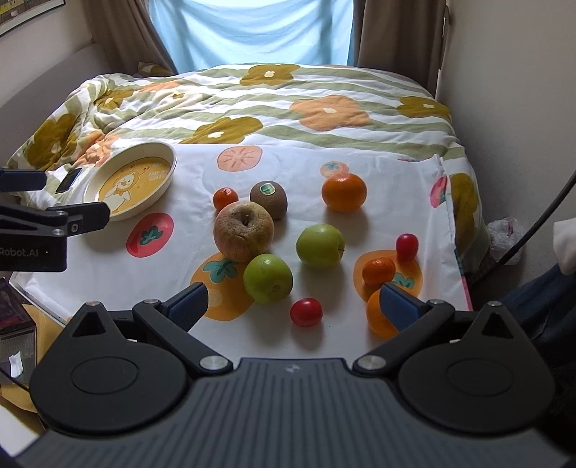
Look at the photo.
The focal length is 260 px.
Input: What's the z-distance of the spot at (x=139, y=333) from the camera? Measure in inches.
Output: 3.0
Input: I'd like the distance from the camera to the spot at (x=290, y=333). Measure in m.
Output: 0.272
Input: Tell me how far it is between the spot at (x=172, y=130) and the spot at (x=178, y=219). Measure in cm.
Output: 70.2
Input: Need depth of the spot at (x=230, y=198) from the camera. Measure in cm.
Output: 37.2
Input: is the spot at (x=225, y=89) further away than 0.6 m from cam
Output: yes
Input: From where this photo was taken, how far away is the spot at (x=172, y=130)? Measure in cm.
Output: 92.4
